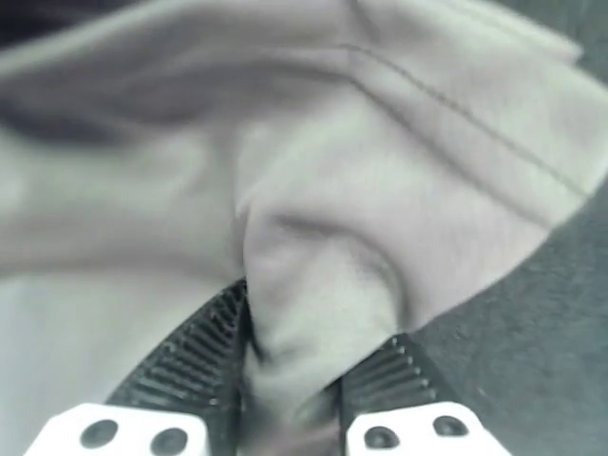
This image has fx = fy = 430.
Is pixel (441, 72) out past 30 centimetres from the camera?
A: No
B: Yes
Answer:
A
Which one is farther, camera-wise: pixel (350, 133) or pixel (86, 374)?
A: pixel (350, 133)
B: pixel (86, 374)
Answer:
B
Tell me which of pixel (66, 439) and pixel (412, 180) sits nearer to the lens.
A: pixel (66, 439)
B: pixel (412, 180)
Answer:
A
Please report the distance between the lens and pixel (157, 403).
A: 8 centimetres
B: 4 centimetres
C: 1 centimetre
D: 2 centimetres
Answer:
A
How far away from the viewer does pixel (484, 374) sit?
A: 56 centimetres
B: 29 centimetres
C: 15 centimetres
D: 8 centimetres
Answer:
C
